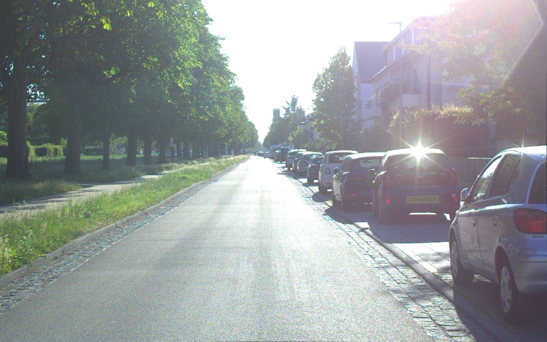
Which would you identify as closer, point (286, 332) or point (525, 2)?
point (286, 332)

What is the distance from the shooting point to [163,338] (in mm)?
7837

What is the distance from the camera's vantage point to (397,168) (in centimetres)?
1929

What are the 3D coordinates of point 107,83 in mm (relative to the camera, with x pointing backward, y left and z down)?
(-44939, 7555, -3865)

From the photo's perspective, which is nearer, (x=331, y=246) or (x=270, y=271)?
(x=270, y=271)

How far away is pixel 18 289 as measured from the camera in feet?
35.2

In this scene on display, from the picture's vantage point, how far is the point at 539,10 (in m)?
24.6

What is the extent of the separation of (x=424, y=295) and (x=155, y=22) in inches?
1241

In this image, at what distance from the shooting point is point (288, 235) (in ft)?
54.9

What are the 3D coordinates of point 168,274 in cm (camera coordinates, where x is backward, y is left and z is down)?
(-1155, 122, 125)

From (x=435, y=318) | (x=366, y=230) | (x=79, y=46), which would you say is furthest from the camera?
(x=79, y=46)

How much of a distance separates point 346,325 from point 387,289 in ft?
7.27

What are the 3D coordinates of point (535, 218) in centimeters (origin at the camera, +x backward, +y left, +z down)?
(-806, -218, 42)

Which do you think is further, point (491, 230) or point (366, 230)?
point (366, 230)

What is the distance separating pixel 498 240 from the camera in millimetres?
8219

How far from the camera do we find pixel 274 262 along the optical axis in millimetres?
12671

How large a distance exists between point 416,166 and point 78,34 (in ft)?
77.6

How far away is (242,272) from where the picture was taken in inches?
457

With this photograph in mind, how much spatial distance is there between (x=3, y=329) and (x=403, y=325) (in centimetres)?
341

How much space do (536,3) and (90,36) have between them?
68.2ft

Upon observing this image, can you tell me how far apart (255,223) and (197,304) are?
9.70m

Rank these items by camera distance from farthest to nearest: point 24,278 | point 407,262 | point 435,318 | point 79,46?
point 79,46, point 407,262, point 24,278, point 435,318

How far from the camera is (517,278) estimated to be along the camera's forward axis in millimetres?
8334
